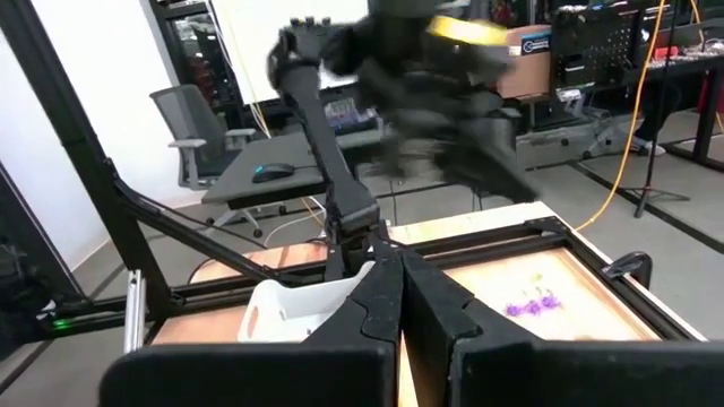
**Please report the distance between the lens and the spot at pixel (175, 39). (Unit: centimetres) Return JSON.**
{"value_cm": 326.7}

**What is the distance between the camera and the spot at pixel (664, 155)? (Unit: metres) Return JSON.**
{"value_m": 2.915}

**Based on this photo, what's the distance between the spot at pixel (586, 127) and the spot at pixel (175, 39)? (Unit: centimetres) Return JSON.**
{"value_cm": 385.6}

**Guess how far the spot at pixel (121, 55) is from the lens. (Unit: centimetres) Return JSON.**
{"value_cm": 288.5}

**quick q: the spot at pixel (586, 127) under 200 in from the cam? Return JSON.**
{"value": true}

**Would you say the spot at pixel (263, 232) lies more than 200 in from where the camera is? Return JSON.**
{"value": false}

